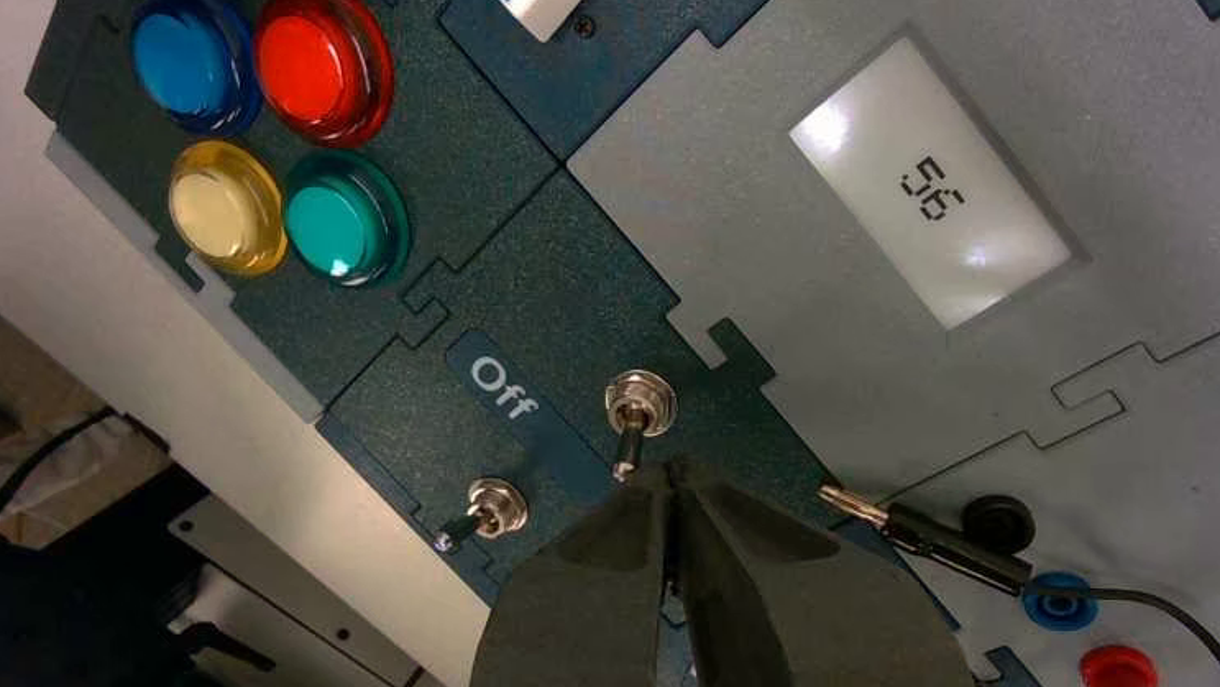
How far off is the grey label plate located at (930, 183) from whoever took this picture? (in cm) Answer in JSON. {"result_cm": 13.3}
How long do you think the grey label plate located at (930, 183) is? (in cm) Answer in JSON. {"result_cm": 5.2}
